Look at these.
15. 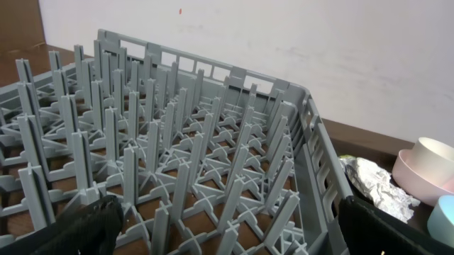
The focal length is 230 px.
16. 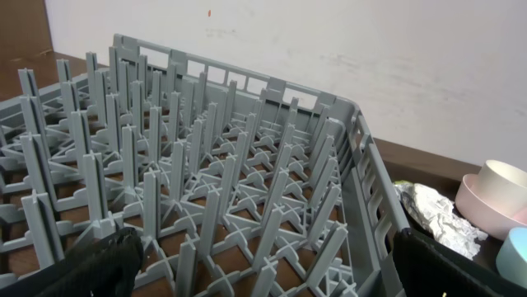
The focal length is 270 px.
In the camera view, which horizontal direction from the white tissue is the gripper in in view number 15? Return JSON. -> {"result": "left"}
